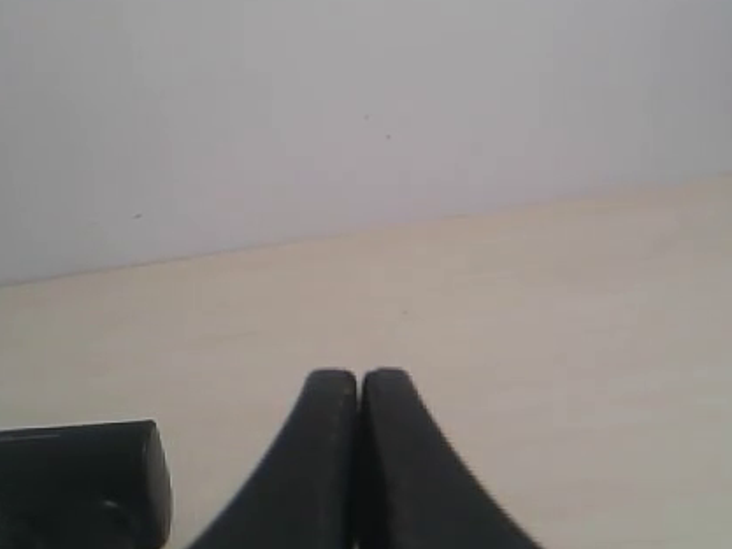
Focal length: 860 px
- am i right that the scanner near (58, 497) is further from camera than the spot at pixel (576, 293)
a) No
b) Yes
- a)
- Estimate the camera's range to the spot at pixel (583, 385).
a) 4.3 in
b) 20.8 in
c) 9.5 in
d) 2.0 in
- b)
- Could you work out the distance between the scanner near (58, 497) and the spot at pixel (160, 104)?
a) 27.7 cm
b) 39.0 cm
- b)
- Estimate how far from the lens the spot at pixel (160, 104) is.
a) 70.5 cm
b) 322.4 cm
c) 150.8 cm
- a)
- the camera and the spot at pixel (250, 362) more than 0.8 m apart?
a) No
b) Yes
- a)
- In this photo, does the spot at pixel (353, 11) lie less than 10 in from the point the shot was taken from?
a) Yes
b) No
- b)
